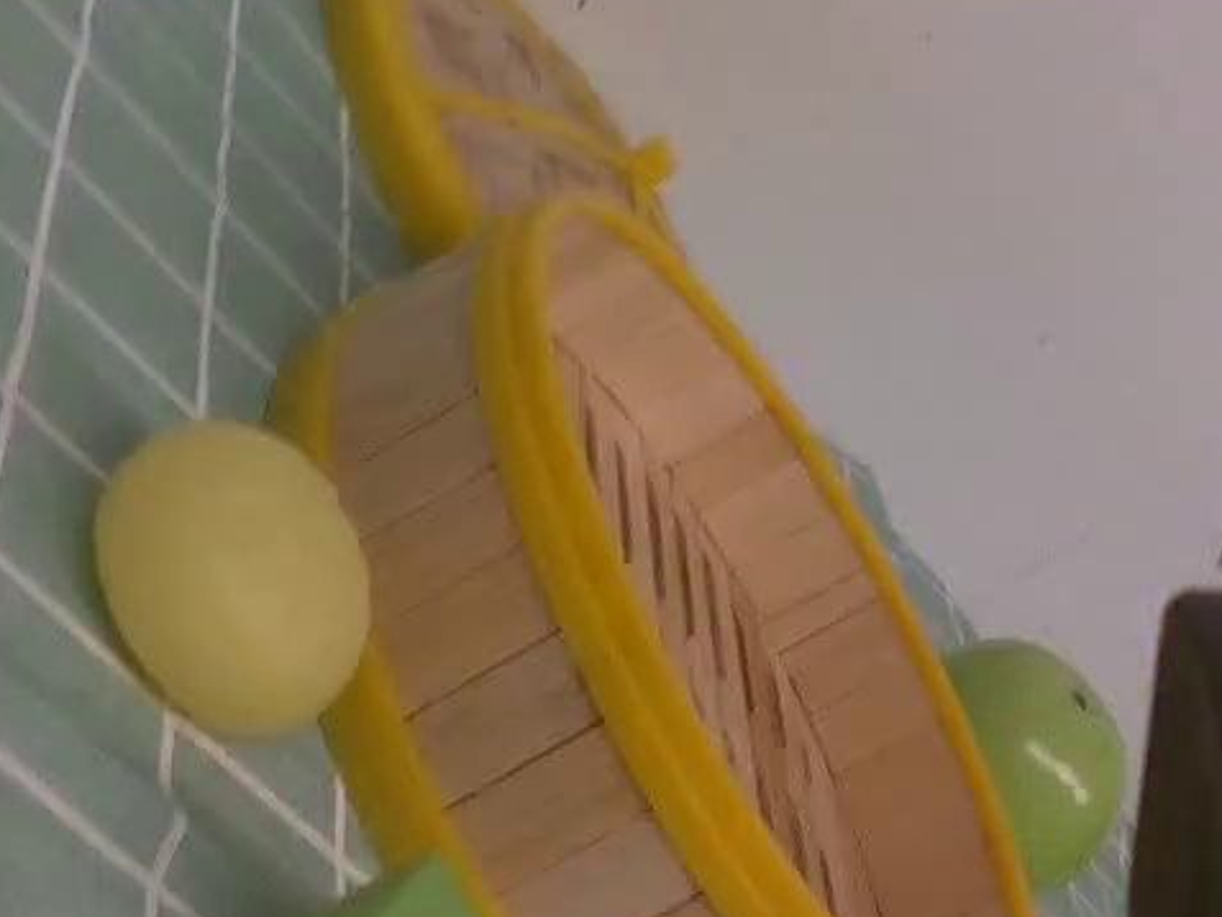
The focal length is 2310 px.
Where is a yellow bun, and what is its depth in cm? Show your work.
Position in the image: (234, 572)
Opposite edges: (170, 428), (298, 727)
Apparent size = √((298 - 170)² + (727 - 428)²) = 325 px
True size ≈ 5.6 cm
Distance = focal length · true size / apparent size = 2310 · 5.6 / 325 = 39.8 cm
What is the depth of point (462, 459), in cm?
45.0
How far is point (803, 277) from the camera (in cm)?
89.7
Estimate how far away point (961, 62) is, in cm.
85.2
